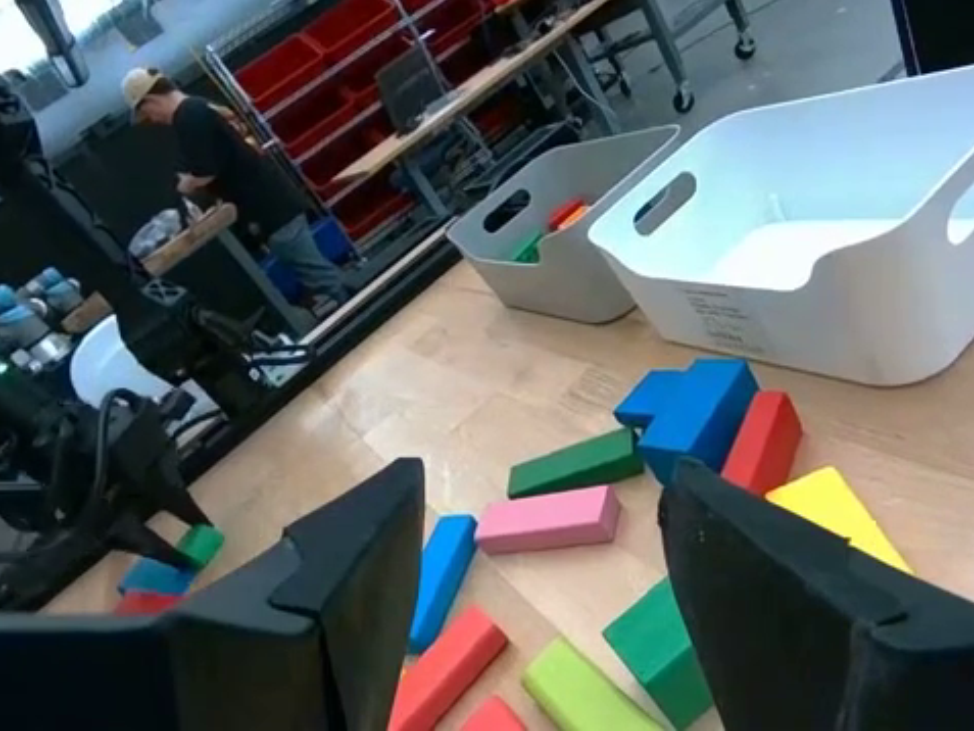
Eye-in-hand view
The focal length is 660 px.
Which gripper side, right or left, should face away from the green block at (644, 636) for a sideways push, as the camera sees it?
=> Left.
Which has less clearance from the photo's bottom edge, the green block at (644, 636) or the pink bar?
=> The green block.
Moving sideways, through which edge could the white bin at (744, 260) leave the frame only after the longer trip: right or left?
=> Left.
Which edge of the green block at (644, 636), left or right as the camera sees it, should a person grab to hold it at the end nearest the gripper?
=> Left.
